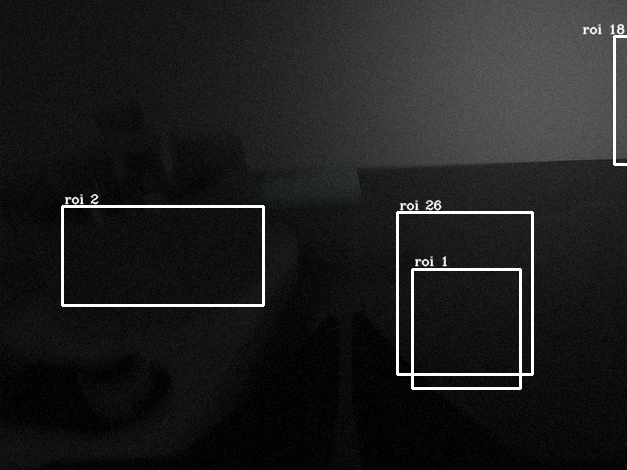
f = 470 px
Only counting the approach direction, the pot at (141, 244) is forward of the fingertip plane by 155 mm.
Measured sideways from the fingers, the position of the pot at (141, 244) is 121 mm left.
